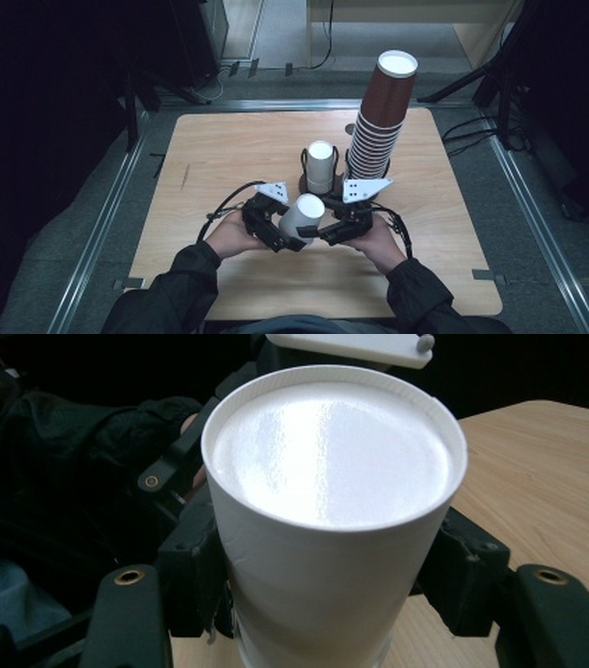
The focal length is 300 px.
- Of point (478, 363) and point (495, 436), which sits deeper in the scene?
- Point (478, 363).
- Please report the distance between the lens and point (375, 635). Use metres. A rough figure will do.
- 0.08 metres.
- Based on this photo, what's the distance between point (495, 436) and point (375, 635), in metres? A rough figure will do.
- 0.46 metres.
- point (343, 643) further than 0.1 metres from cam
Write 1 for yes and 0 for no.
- 0
